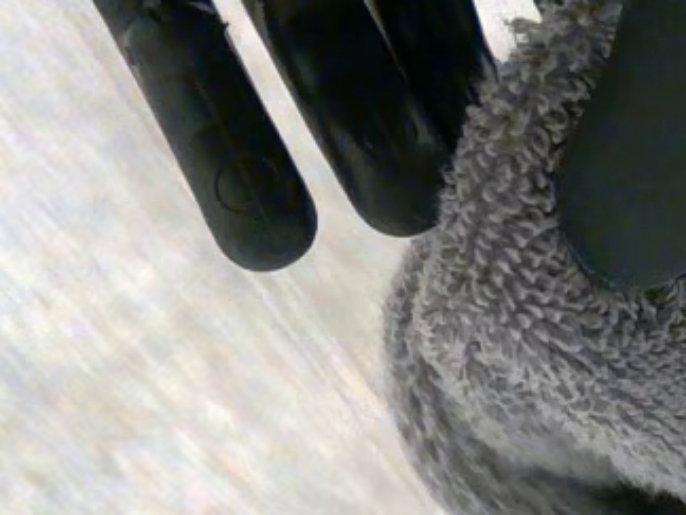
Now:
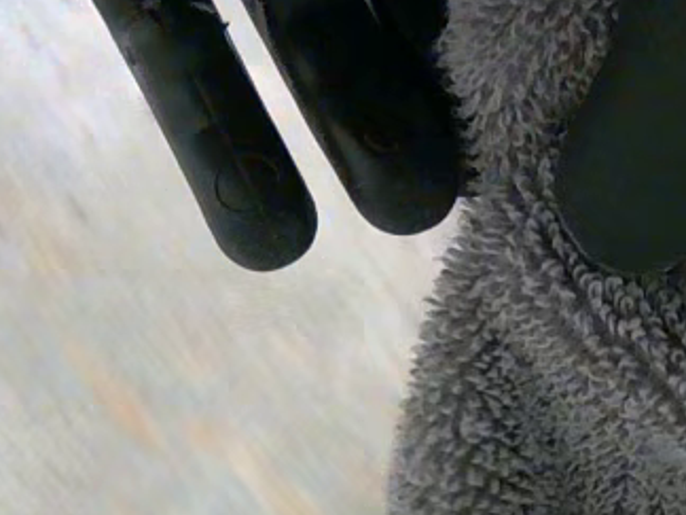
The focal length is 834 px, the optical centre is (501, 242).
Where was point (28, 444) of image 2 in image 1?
out of view
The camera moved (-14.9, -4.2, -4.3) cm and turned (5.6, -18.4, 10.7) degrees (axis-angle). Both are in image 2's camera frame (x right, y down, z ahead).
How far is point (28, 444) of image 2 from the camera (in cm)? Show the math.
Same point in image 1: out of view, so can't triangulate
Depth ~ 64.0 cm
